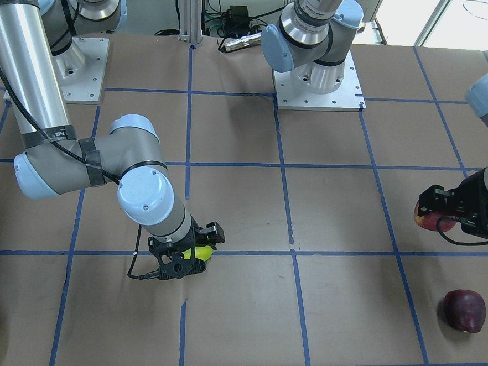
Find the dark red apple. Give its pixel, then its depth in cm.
(466, 309), 75.1 cm
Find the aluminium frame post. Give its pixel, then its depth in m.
(190, 5), 1.088 m
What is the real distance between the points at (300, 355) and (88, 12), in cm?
88.7
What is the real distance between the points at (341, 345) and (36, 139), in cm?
67.3
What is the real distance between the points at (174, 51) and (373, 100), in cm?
60.1
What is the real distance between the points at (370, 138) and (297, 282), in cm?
46.7
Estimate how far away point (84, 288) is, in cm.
80.3
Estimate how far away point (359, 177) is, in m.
0.98
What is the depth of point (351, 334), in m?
0.78
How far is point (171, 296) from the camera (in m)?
0.81
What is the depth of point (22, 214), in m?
0.88
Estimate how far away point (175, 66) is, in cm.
114.6
